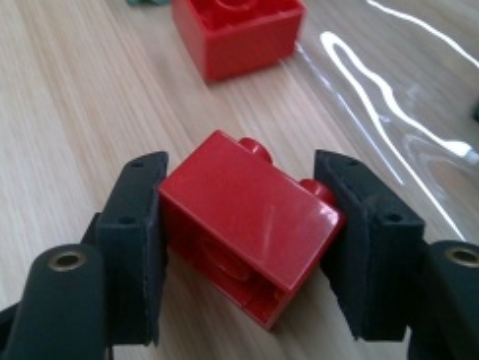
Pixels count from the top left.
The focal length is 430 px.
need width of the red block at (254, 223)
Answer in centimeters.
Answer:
About 2.9 centimeters.
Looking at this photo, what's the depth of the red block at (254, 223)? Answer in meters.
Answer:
About 0.071 meters.
